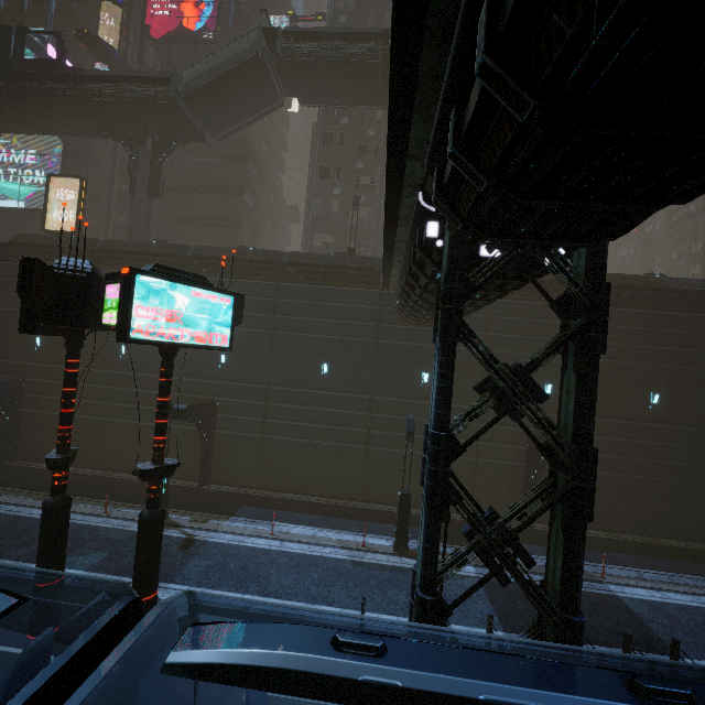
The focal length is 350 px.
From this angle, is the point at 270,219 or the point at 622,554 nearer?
the point at 622,554

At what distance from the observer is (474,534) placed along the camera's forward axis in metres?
7.23

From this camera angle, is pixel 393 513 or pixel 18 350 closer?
pixel 393 513

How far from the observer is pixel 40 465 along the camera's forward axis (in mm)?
20859

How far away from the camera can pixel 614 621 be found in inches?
462

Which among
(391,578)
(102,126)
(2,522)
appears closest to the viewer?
(391,578)

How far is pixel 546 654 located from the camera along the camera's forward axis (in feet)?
21.1

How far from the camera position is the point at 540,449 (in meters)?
7.18

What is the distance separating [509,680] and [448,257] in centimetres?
598

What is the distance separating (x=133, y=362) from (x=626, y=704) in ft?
78.2

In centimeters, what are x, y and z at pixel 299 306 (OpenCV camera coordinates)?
(-306, -262, 2019)

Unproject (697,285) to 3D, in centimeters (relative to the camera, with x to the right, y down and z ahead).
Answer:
(1889, -365, 1928)

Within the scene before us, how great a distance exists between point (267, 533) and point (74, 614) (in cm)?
679

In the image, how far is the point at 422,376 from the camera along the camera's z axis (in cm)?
1977

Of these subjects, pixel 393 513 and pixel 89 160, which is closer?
pixel 393 513

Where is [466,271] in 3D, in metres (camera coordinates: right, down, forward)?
(2.70, -1.92, 8.36)

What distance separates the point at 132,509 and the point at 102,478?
16.2ft

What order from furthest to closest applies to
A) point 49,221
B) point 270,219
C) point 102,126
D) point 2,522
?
point 270,219
point 102,126
point 49,221
point 2,522

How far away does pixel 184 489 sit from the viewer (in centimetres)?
1925

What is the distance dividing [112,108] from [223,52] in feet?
27.6

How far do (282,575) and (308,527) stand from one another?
376cm

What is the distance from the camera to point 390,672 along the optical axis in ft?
10.5

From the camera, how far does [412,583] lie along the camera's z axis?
7316mm
